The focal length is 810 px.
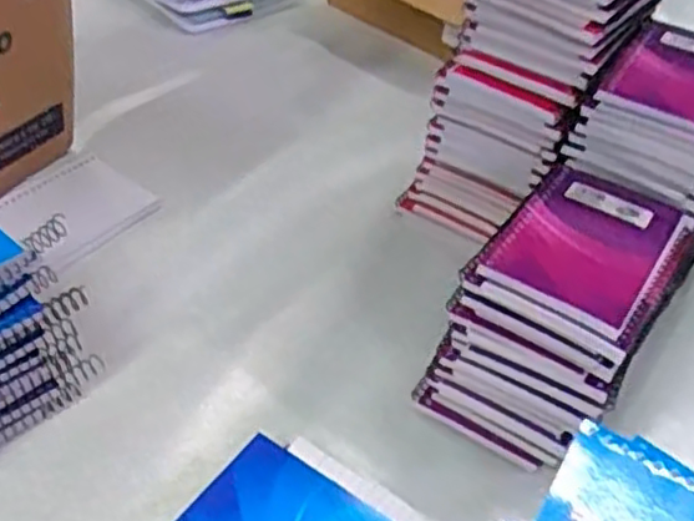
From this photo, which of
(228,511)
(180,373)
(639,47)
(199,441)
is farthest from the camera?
(639,47)

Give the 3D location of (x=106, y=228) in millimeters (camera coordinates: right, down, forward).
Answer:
(-185, -25, 602)

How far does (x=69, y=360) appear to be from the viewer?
0.463m

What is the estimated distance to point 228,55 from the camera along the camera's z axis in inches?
33.14

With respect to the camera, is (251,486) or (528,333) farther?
(528,333)

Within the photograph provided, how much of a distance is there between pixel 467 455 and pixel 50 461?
0.816ft

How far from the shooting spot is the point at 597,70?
551 mm

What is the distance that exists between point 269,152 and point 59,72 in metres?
0.195

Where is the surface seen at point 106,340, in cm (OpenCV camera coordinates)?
(-15.7, 5.2, 50.9)

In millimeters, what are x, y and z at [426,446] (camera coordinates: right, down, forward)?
(47, 114, 506)

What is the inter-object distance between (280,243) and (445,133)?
0.147 metres

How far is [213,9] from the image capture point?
0.892 meters

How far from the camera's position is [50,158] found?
64.3 cm

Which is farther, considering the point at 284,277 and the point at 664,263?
the point at 284,277

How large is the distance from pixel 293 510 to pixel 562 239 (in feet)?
0.732

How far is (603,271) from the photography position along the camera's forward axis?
1.598 feet

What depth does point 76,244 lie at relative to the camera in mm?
575

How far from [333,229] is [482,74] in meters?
0.158

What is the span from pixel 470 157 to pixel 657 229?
0.154 metres

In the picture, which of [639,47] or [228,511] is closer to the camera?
[228,511]

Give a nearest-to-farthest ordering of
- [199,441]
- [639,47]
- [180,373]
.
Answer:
[199,441] → [180,373] → [639,47]

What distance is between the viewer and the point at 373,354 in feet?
1.814

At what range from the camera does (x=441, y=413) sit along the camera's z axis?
1.699 feet
